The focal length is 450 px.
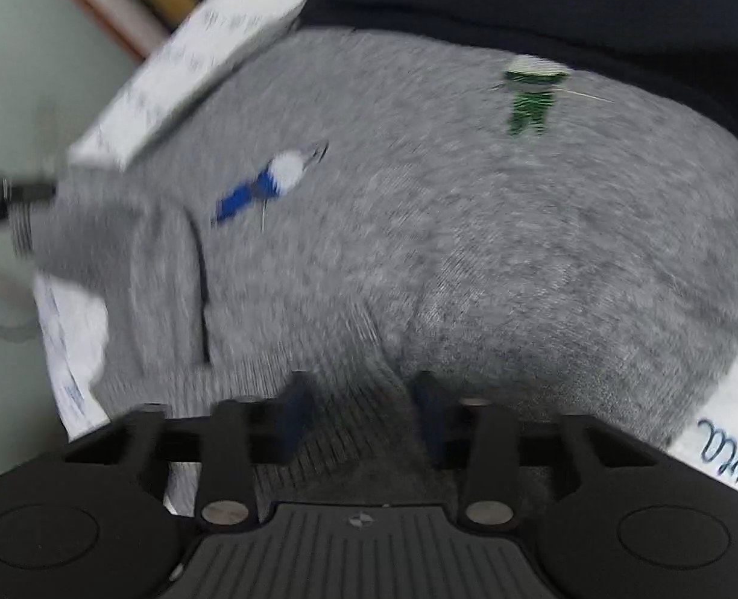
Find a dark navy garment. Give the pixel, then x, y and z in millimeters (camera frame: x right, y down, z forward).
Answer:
(576, 23), at (117, -152, 195)

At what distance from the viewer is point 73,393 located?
26.2 cm

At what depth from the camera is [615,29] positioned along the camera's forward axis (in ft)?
0.590

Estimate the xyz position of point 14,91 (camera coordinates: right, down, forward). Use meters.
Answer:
(-0.829, -0.474, 0.712)

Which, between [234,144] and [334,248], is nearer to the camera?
[334,248]

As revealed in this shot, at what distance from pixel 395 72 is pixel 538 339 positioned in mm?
183

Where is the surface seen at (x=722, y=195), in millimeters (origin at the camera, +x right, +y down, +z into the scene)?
(142, -39, 134)

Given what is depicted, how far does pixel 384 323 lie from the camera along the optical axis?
0.184 m

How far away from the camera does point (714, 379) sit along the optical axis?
116 mm

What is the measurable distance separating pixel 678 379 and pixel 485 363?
71mm

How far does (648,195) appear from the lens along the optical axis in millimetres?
149

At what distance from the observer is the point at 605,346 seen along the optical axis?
0.453 feet

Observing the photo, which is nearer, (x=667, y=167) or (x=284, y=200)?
(x=667, y=167)

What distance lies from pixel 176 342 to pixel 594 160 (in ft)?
0.738

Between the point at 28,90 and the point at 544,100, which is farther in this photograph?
the point at 28,90

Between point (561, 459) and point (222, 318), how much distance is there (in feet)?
0.628

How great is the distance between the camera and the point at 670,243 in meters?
0.139

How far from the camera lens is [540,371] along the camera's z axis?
0.147 metres
